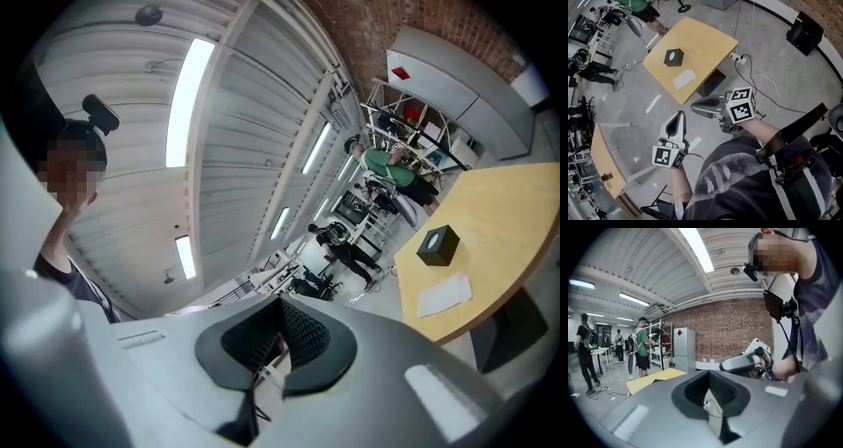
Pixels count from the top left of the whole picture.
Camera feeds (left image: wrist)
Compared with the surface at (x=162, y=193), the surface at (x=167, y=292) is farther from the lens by one hundred eight centimetres.
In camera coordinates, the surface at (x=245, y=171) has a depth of two hundred fifteen centimetres.
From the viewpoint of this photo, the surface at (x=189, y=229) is one hundred ninety-five centimetres away.
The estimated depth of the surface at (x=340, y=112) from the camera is two hundred twenty centimetres.
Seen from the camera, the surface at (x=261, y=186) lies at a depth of two hundred seventy-one centimetres.
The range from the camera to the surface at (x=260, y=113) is one hundred fifty-six centimetres.
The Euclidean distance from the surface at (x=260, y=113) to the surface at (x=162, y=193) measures one hundred seventy-six centimetres.
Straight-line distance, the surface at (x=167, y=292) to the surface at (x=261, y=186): three hundred thirty-four centimetres.
